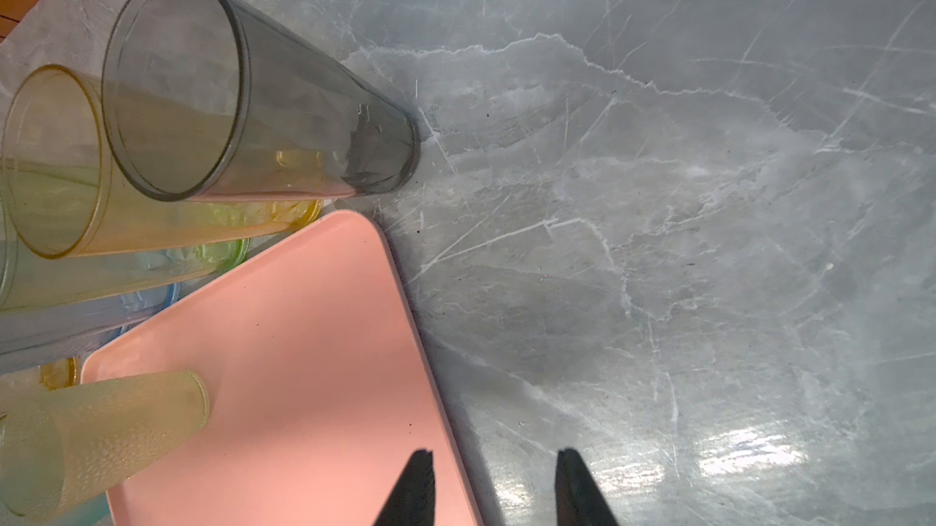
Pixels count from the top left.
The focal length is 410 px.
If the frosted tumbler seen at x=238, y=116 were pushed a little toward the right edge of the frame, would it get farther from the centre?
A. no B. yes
A
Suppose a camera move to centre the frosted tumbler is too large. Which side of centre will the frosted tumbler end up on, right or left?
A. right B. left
A
